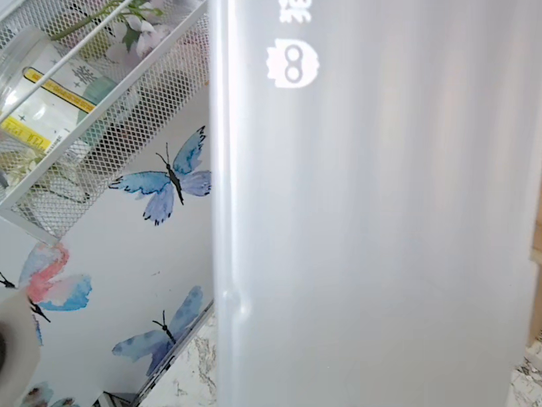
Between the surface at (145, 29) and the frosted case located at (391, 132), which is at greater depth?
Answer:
The surface at (145, 29)
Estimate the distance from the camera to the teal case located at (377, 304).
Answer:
I'd need a view that shows the teal case, and this one doesn't.
